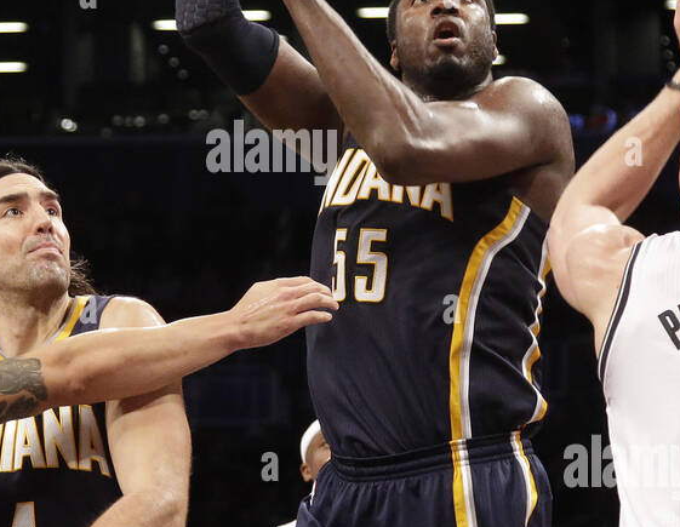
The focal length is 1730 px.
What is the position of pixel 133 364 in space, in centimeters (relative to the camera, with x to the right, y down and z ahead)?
(-45, 22, 381)

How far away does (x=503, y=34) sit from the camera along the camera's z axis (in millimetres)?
16844

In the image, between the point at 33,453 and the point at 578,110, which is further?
the point at 578,110

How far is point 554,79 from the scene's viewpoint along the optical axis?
51.6ft

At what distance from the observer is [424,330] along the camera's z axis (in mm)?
4116

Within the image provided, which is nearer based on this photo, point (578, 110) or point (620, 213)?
point (620, 213)

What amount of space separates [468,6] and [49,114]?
11.7 m

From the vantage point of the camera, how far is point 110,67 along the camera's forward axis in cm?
1686

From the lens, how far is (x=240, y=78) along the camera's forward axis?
175 inches

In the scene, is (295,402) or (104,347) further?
(295,402)

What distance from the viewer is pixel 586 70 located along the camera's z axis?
56.0ft

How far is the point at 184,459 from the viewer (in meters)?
3.98

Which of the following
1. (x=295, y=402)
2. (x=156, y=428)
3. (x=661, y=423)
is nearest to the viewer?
(x=661, y=423)

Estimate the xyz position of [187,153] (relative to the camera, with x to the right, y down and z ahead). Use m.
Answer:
(-1.33, -0.96, 15.05)

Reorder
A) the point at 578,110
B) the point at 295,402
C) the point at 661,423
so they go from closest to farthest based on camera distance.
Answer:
the point at 661,423, the point at 295,402, the point at 578,110

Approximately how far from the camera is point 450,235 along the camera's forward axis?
13.8 feet

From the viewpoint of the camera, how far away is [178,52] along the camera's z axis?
1660 cm

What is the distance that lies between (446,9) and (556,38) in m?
12.5

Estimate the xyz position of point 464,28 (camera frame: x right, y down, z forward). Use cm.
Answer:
(31, -59, 436)

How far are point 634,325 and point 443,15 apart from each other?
51.3 inches

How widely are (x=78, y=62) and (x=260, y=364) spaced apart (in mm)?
5055

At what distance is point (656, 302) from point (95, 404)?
1.37m

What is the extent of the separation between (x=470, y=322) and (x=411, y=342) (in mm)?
152
